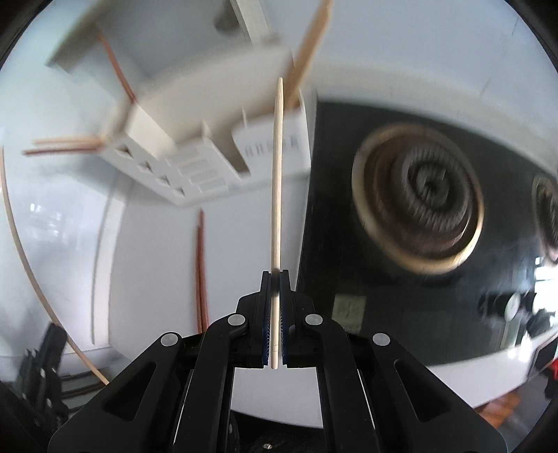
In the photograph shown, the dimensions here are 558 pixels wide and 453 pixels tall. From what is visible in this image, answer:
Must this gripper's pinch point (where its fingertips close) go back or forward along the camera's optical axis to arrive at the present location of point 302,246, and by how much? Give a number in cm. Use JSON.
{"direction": "forward", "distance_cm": 13.1}

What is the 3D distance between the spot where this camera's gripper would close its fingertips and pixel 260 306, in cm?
4.0

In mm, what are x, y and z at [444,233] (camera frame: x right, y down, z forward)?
(204, 4, 208)

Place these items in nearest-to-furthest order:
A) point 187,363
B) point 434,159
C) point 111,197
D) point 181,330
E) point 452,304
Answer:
point 187,363 < point 452,304 < point 434,159 < point 181,330 < point 111,197

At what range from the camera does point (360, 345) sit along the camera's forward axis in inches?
2.69

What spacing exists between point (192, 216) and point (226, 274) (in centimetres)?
10.4

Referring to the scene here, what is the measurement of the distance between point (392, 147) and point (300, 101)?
0.520 ft

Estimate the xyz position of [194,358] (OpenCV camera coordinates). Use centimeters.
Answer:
(-3.1, 4.6, 6.4)

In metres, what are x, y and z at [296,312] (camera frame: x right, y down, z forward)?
(0.007, 0.034, 0.087)

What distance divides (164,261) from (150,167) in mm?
155

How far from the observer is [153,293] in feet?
0.942

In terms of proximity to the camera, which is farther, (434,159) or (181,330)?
(181,330)

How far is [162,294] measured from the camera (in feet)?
0.931

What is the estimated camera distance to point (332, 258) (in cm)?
24.8

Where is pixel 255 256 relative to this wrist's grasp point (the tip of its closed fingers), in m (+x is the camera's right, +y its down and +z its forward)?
(-0.032, -0.004, 0.141)

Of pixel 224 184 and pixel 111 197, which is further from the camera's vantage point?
pixel 111 197

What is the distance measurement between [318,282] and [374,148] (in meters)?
0.193

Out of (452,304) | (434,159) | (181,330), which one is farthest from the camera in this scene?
(181,330)

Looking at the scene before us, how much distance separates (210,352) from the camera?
5.9cm

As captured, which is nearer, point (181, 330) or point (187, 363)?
point (187, 363)

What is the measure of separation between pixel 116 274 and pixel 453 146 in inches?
24.54

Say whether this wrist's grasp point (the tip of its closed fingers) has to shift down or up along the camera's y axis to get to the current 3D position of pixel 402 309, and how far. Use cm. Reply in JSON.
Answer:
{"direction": "down", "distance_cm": 5.8}

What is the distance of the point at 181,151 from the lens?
0.189 m

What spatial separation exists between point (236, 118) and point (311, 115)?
0.468 ft

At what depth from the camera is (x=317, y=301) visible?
24.1cm

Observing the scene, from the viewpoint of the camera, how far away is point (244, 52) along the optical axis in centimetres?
13.9

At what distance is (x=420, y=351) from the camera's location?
198mm
